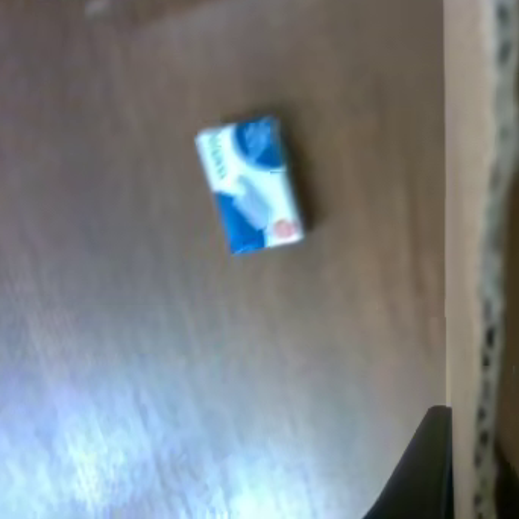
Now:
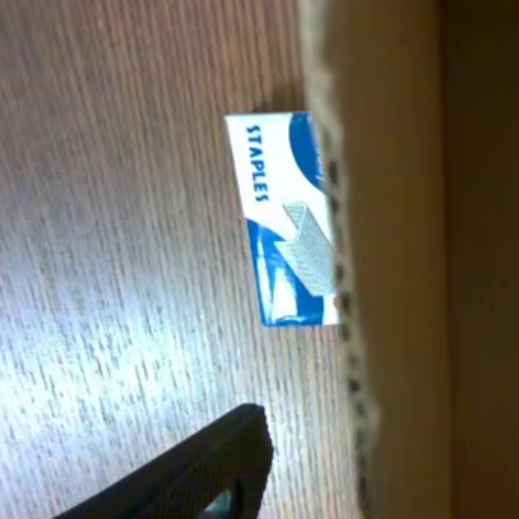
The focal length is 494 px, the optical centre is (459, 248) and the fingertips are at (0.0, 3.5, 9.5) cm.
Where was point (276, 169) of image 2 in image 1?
[230, 159]
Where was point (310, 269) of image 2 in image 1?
[253, 214]
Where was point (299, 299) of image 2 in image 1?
[246, 234]
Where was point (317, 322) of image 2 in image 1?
[261, 246]
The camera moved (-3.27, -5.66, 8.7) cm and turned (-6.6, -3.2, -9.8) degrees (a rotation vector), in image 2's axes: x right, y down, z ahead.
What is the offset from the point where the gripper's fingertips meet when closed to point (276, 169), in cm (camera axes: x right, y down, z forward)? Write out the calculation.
In image 1: (230, 159)
Lens distortion: small
Corrected for the turn = (230, 159) rotated by (6.6, 3.2, 9.8) degrees = (279, 66)
Disparity in y = 66 - 169 = -103 px
Pixels from centre = 66 - 248 = -182 px
Depth = (focal length × move down - pixels from centre × move ahead) / disparity = (494 × (-5.66) - (-182) × 8.7) / (-103) = (-2796.04 - (-1583.4)) / (-103) = -1212.64 / (-103) = 11.8 cm
Right of the camera = (x - centre x) × depth / focal length = (276 - 459) × 11.8 / 494 = -4.4 cm
Down from the camera = (y - centre y) × depth / focal length = (169 - 248) × 11.8 / 494 = -1.9 cm
From the fingertips = (right, down, depth) - fingertips = (-4.4, -1.9, 11.8) - (0.0, 3.5, 9.5) = (-4.4, -5.4, 2.3) cm
Is that point where the fingertips would close? no
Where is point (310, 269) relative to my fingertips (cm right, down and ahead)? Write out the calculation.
In image 1: (253, 214)
Lens distortion: small
Corrected for the turn = (253, 214) rotated by (6.6, 3.2, 9.8) degrees = (295, 125)
Disparity in y = 125 - 269 = -144 px
Pixels from centre = 125 - 248 = -123 px
Depth = (focal length × move down - pixels from centre × move ahead) / disparity = (494 × (-5.66) - (-123) × 8.7) / (-144) = (-2796.04 - (-1070.1)) / (-144) = -1725.94 / (-144) = 12.0 cm
Right of the camera = (x - centre x) × depth / focal length = (310 - 459) × 12.0 / 494 = -3.6 cm
Down from the camera = (y - centre y) × depth / focal length = (269 - 248) × 12.0 / 494 = 0.5 cm
From the fingertips = (right, down, depth) - fingertips = (-3.6, 0.5, 12.0) - (0.0, 3.5, 9.5) = (-3.6, -3.0, 2.5) cm
Is that point where the fingertips would close? no
